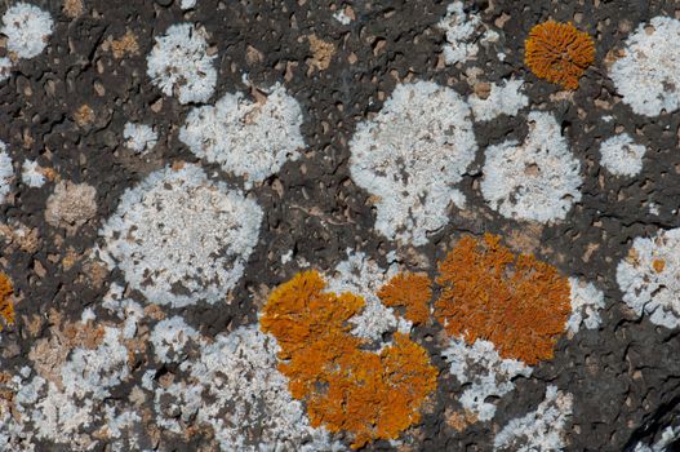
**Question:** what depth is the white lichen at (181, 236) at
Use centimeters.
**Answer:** 21.6 centimeters.

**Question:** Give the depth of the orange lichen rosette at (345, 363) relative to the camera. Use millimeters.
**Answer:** 216 millimeters.

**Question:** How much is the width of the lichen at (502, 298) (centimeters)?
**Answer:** 2.7 centimeters.

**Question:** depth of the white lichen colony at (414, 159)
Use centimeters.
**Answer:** 21.5 centimeters.

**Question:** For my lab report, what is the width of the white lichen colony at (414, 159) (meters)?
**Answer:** 0.023 meters.

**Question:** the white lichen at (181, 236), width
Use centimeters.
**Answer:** 3.0 centimeters.

